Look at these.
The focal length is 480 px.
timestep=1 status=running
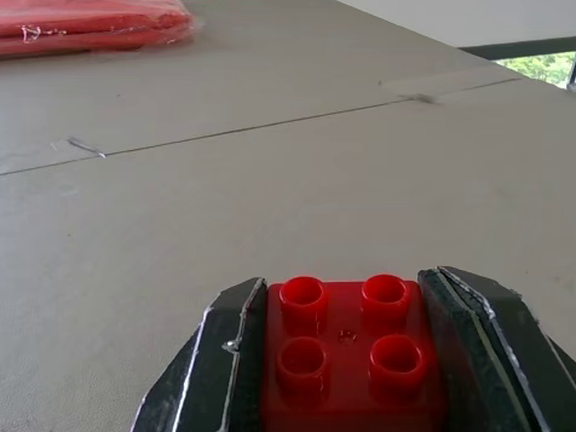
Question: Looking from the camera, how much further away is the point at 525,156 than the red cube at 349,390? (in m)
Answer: Approximately 0.141 metres.

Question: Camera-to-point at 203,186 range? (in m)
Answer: Depth: 0.200 metres.

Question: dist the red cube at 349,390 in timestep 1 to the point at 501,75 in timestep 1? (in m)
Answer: About 0.289 metres.

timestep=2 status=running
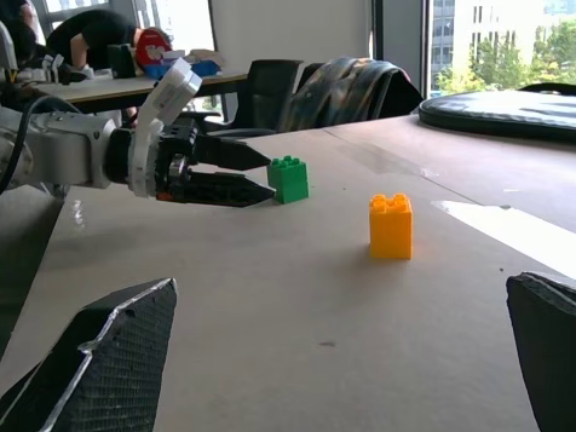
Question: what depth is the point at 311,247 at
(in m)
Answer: 0.386 metres from the camera.

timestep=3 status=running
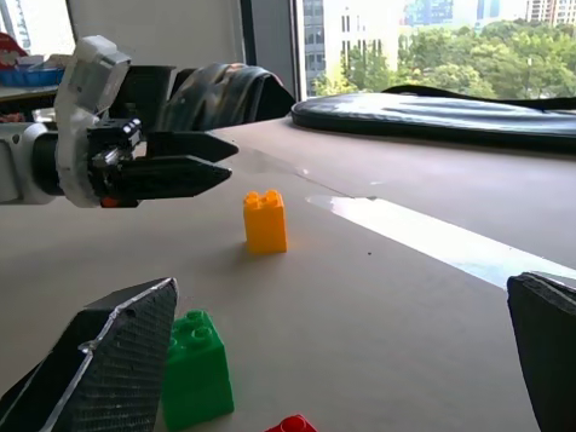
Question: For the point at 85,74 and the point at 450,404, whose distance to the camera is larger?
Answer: I think the point at 85,74.

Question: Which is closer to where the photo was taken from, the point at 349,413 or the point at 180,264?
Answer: The point at 349,413 is closest.

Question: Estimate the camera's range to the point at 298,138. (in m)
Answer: Maybe 0.736 metres.

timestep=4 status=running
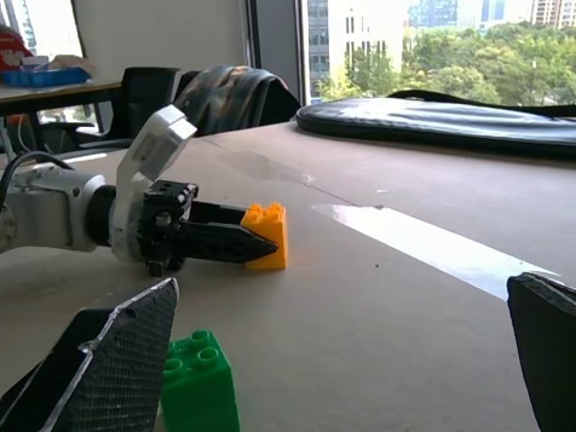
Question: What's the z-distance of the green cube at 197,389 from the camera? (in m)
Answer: It's about 0.200 metres away.

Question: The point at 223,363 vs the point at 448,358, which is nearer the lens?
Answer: It's the point at 223,363.

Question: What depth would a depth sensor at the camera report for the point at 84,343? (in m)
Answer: That's 0.070 metres.

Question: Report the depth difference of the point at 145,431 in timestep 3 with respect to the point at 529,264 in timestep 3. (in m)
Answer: Approximately -0.231 metres.

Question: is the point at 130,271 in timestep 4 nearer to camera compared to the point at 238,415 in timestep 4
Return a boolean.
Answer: false

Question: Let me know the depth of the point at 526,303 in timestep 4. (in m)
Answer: Roughly 0.089 metres.

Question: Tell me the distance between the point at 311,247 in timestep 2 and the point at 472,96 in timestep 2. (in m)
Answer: approx 0.590 metres

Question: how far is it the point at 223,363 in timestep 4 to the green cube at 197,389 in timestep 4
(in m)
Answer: It comes to 0.015 metres.

